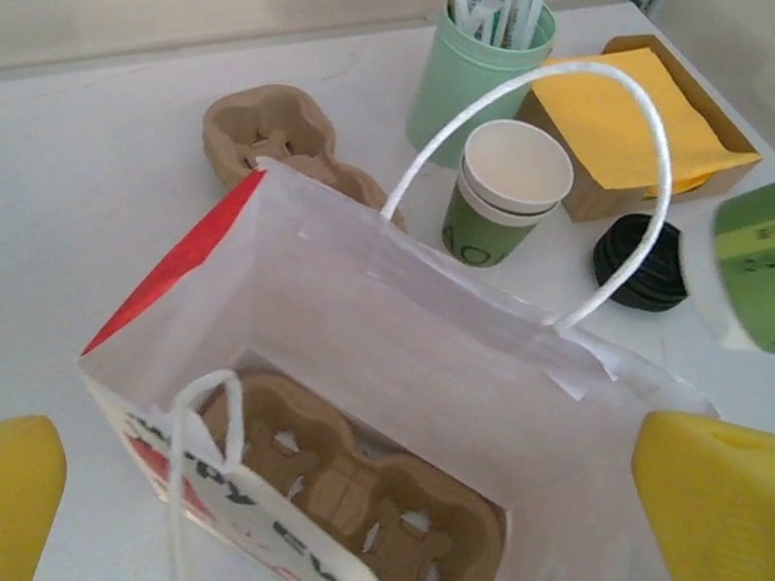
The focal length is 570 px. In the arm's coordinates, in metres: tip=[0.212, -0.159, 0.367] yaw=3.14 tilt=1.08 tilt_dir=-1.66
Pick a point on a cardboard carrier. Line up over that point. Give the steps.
Cardboard carrier: pixel (359, 500)
Spot straight below the gripper: (303, 532)
Gap right in the picture ≈ 0.053 m
Gap up in the picture ≈ 0.050 m
Picture right, in the arm's axes = (cos(yaw), sin(yaw)) = (cos(3.14), sin(3.14)) = (-1.000, 0.002)
Picture up, in the arm's axes = (-sin(yaw), cos(yaw)) = (-0.002, -1.000)
Move = gap right * picture right + gap up * picture up = 0.053 * (-1.000, 0.002) + 0.050 * (-0.002, -1.000) = (-0.053, -0.050) m
New position = tip + move = (0.212, -0.159) + (-0.053, -0.050) = (0.159, -0.209) m
Length of the move = sqrt((-0.053)^2 + (-0.050)^2) = 0.073 m
Already lined up (within 0.02 m)? 0.073 >= 0.02, so no
